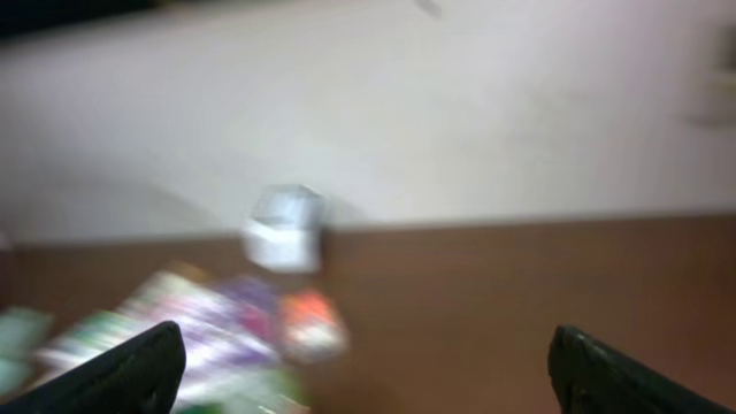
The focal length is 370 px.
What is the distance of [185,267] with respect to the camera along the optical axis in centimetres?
59.1

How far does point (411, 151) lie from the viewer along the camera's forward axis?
60.8 cm

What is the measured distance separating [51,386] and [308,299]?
368 mm

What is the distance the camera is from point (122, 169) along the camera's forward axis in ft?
2.35

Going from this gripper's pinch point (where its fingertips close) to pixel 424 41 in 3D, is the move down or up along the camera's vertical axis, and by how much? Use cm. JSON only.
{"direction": "up", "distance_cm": 27.6}

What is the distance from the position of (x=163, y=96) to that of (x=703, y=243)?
0.83m

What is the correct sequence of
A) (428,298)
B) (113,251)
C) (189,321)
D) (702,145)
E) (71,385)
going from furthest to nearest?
(113,251), (702,145), (428,298), (189,321), (71,385)

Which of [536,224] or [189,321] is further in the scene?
[536,224]

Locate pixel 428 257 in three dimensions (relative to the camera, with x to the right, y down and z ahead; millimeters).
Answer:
(89, 71, 523)

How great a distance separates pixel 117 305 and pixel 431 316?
42.8 centimetres

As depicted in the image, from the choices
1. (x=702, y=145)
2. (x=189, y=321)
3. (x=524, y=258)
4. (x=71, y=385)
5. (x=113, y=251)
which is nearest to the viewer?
(x=71, y=385)

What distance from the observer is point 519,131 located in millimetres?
569

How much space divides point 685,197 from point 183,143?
83.0 centimetres

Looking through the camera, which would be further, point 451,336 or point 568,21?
point 568,21

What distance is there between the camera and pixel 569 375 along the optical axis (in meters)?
0.09

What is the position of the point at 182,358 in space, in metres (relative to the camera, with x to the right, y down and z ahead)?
(-0.047, 0.039, 0.095)

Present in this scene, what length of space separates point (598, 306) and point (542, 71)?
0.33 meters

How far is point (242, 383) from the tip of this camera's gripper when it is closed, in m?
0.29

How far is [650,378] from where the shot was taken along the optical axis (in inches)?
2.59

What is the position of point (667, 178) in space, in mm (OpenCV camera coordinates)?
(456, -41, 556)

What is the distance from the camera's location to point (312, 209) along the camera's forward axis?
0.62 metres

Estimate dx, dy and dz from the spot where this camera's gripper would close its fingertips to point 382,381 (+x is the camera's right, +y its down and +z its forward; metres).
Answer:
(0.016, 0.123, 0.240)

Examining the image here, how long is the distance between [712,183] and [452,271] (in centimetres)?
42.4

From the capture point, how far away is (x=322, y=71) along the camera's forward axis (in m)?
0.59

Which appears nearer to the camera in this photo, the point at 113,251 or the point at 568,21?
the point at 568,21

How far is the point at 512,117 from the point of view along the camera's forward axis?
56.3 cm

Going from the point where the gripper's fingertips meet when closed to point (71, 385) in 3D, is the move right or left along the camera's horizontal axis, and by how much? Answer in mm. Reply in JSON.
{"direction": "left", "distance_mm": 49}
